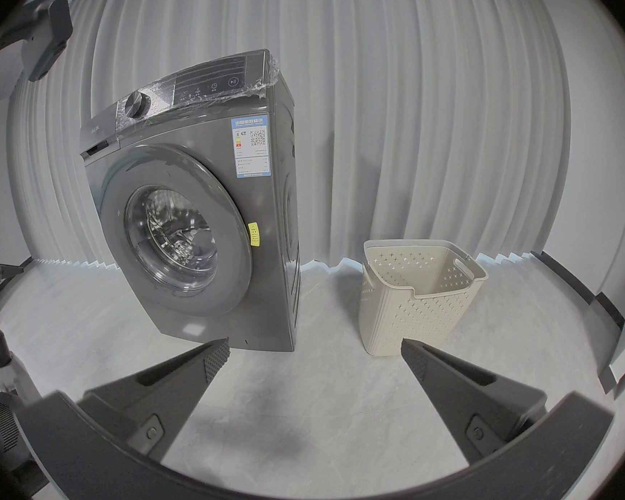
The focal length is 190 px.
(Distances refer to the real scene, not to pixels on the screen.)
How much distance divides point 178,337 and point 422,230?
1336mm

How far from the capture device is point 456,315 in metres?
0.507

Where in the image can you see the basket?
(419, 291)

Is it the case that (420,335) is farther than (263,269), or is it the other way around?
(420,335)

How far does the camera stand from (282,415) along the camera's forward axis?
1.439ft

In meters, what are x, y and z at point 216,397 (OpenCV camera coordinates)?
(-0.309, 0.480, 0.465)

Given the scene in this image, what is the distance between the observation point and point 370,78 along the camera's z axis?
629mm

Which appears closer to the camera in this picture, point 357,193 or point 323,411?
point 323,411

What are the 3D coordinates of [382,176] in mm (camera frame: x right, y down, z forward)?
(339, -355, 837)

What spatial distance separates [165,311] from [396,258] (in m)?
0.866

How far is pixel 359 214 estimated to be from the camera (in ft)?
3.205

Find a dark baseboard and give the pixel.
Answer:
[577, 287]

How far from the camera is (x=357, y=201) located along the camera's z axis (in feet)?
3.105

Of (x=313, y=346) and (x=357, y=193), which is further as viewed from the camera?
(x=357, y=193)

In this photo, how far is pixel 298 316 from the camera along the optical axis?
2.583ft

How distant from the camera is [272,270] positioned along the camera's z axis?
43.3 cm

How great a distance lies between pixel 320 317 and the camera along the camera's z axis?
0.784m

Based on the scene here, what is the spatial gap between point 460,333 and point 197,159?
3.560ft

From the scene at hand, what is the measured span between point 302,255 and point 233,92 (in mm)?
914
